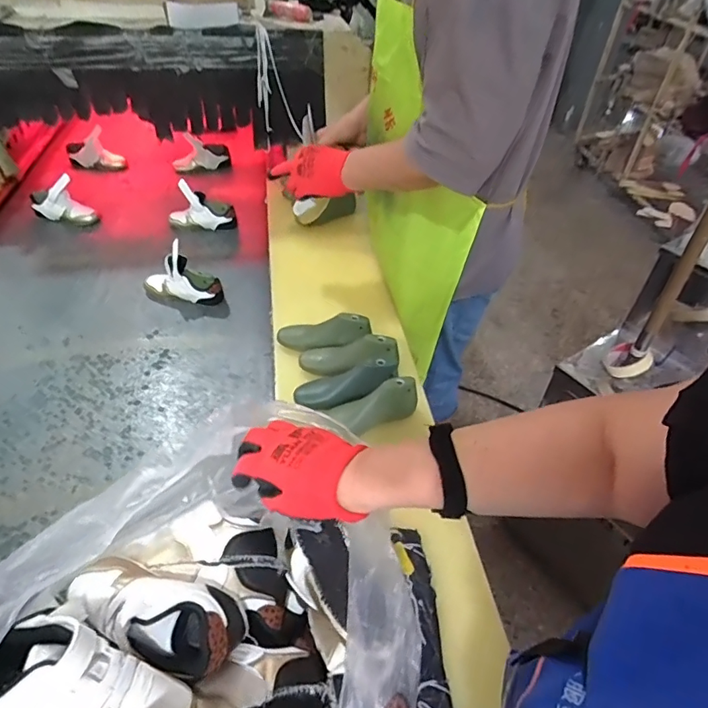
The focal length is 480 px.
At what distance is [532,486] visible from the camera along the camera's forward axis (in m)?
0.39

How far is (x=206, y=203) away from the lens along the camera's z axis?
1.35 meters

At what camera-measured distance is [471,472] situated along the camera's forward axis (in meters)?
0.40

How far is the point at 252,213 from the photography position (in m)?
1.83

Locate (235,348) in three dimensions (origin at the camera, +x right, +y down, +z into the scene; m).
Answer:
(-0.253, -0.013, 1.027)

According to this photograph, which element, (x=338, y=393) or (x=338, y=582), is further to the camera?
(x=338, y=393)

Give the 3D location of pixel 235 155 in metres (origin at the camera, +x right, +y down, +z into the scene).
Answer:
(-0.417, -0.696, 1.688)

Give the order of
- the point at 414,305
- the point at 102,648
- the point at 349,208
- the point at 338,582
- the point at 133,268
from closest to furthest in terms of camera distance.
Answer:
the point at 102,648 < the point at 338,582 < the point at 414,305 < the point at 133,268 < the point at 349,208

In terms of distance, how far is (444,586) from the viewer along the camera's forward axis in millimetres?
607

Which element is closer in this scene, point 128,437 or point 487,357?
point 128,437

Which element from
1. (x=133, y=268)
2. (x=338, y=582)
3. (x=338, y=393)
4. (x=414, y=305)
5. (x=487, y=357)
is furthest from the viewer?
(x=487, y=357)

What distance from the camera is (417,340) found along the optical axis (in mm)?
1066

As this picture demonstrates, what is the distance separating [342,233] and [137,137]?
80.3cm

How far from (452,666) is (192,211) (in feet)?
4.17

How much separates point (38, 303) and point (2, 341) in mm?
132

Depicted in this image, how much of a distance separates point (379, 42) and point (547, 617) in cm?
137.6

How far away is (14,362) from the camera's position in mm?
982

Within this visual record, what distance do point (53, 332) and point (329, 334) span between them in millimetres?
618

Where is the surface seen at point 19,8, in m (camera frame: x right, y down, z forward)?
(-0.972, -1.003, 1.401)

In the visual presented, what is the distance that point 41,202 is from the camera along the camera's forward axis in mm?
1400

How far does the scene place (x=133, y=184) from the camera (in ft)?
5.20

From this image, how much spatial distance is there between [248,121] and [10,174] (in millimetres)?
728

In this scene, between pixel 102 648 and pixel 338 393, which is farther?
pixel 338 393
